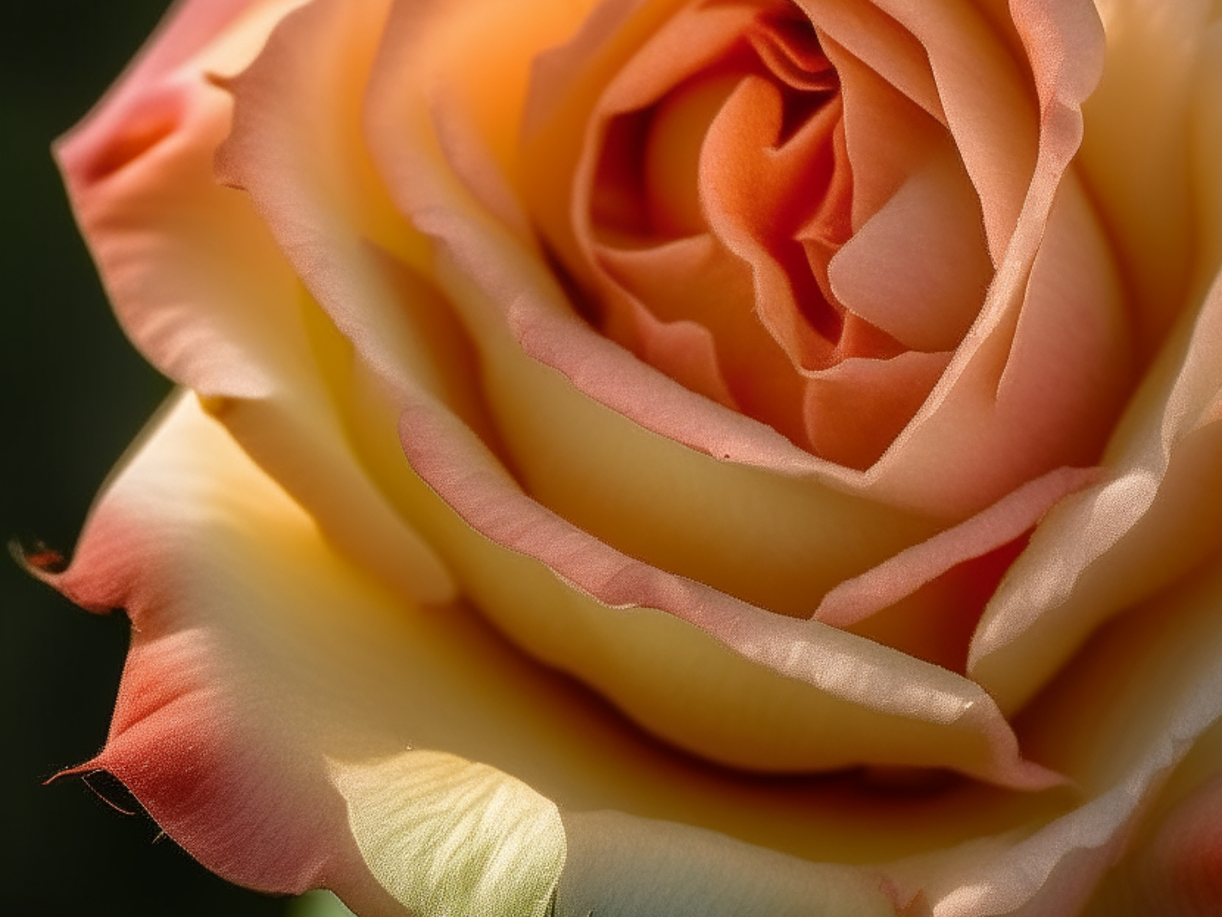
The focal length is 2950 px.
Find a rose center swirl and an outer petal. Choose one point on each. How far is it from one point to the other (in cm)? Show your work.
Rose center swirl: pixel (754, 209), depth ≈ 17.4 cm
Outer petal: pixel (1163, 707), depth ≈ 16.2 cm
Gap in the image plane ≈ 3.6 cm
Depth gap = 17.4 - 16.2 = 1.2 cm
Distance = √(gap in the image plane² + depth gap²) = √(3.6² + 1.2²) = 3.8 cm
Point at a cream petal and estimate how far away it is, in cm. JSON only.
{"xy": [427, 763], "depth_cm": 16.6}
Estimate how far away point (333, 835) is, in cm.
16.1
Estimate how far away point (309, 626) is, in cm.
17.7
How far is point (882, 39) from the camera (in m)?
0.173
